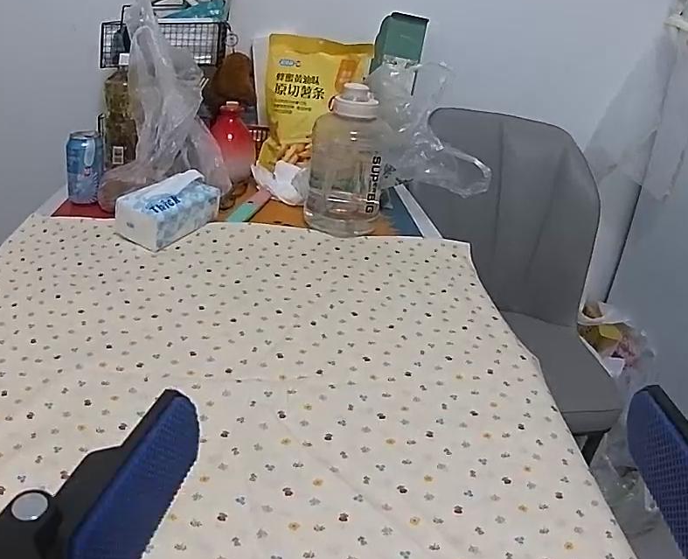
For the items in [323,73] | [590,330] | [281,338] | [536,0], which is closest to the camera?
[281,338]

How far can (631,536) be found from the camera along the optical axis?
112.1cm

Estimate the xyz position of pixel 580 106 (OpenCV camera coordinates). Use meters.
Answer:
(0.604, -0.446, 1.241)

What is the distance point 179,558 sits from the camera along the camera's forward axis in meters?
0.319

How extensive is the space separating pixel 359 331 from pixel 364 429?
158 mm

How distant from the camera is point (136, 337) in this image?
535 mm

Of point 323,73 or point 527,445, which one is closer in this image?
point 527,445

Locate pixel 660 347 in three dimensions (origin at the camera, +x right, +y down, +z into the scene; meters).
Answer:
(0.846, 0.198, 1.265)

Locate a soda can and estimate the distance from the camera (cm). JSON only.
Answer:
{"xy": [83, 168], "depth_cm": 79.0}

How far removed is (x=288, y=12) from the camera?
3.560 feet

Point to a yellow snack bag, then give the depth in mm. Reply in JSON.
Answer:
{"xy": [306, 85], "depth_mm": 955}

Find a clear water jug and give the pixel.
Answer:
(343, 172)

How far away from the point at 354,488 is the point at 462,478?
0.090 meters

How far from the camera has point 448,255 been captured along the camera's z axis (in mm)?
811

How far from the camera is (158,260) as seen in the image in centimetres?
68.4

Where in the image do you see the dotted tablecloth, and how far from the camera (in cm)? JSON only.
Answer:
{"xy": [253, 426], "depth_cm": 44.7}

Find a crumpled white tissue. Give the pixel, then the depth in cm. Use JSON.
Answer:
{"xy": [280, 183], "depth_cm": 95.2}

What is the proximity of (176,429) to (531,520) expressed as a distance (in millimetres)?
358

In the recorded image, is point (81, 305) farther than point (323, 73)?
No

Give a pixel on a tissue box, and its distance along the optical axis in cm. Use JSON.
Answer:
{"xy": [168, 207], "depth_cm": 70.2}

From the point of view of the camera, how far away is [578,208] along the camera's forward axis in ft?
3.815

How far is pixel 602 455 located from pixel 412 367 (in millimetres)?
835

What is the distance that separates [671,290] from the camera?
1.224 metres
